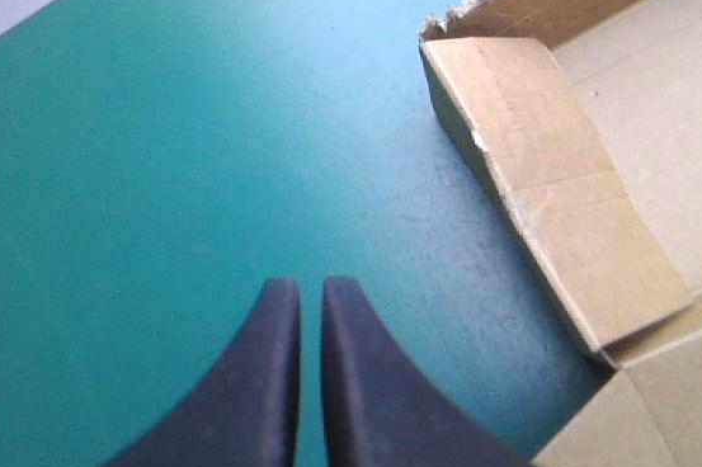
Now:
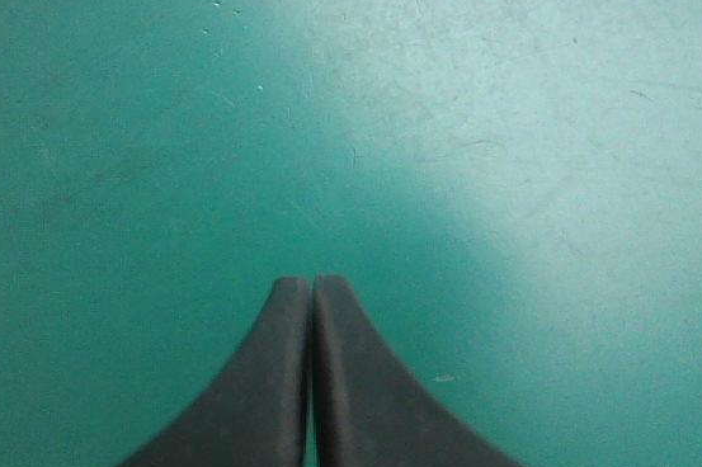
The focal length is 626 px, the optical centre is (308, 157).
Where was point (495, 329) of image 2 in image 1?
out of view
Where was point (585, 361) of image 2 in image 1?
out of view
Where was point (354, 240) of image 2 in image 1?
out of view
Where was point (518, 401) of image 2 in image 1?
out of view
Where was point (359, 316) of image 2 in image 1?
on the gripper
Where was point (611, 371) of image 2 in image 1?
out of view
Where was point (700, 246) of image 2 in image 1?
out of view
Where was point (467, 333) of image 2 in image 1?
out of view
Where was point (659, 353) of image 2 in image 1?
out of view
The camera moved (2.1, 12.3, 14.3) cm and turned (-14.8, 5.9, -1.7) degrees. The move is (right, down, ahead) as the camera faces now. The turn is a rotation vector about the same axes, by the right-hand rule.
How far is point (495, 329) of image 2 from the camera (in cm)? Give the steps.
In image 1: out of view, so can't triangulate
Depth by eye ≈ 24.8 cm
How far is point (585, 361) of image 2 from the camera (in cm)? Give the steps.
In image 1: out of view, so can't triangulate
Depth by eye ≈ 24.1 cm
